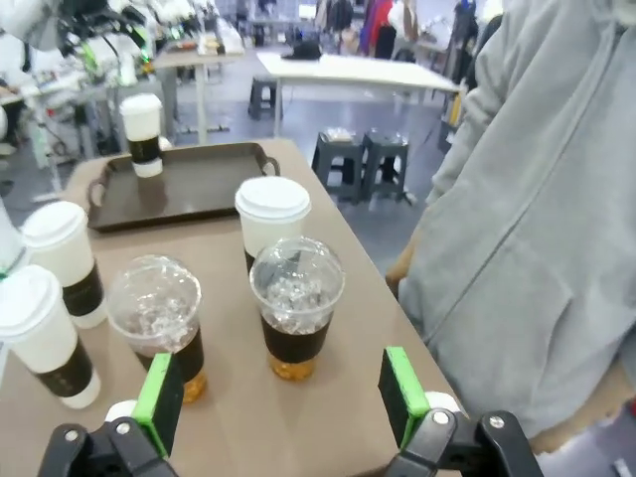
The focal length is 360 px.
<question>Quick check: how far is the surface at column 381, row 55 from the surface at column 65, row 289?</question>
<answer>distance from the surface at column 381, row 55 to the surface at column 65, row 289 is roughly 562.6cm</answer>
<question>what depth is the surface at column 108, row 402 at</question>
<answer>The range from the camera to the surface at column 108, row 402 is 35.1cm.</answer>
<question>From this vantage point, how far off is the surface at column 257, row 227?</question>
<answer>The distance from the camera to the surface at column 257, row 227 is 40.7cm.</answer>
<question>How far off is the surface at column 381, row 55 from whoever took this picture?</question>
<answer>The distance from the camera to the surface at column 381, row 55 is 494.6cm.</answer>
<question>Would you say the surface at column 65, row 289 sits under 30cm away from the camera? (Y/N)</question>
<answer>N</answer>
